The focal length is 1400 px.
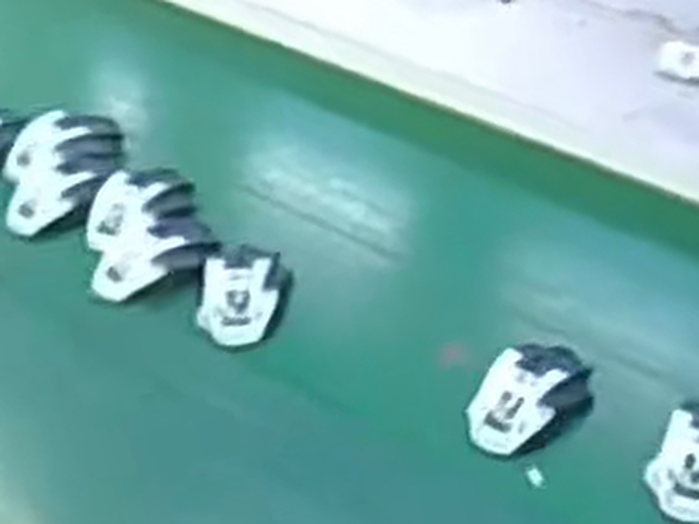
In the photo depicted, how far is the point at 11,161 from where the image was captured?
1366 mm

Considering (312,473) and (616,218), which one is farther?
(616,218)

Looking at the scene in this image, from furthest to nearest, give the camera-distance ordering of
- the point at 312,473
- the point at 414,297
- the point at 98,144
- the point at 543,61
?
the point at 543,61 → the point at 98,144 → the point at 414,297 → the point at 312,473

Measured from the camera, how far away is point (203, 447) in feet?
3.621

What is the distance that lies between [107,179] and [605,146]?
0.496m

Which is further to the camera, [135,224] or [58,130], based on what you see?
[58,130]

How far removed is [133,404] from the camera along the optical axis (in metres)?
1.134

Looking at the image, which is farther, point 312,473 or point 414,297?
point 414,297

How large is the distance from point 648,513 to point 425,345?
0.248m

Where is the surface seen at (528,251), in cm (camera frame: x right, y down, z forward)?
(16.1, -0.9, 124.9)

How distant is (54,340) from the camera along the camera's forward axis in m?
1.184

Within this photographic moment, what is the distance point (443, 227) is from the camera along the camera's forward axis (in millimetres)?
1294

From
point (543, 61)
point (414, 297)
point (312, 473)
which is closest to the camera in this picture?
point (312, 473)

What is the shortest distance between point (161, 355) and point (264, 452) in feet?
0.429

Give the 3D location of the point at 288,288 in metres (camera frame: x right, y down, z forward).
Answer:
(-0.051, 0.022, 1.191)

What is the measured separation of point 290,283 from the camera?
1204mm

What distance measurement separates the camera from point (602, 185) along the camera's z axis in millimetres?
1269

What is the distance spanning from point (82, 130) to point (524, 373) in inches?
21.55

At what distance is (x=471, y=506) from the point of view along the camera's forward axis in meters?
1.014

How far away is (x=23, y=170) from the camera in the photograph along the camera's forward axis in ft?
4.431

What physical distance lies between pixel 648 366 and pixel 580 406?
0.353 ft

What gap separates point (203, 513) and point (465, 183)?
442 mm

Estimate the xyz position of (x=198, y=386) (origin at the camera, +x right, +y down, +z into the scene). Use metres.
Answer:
(-0.120, 0.099, 1.140)
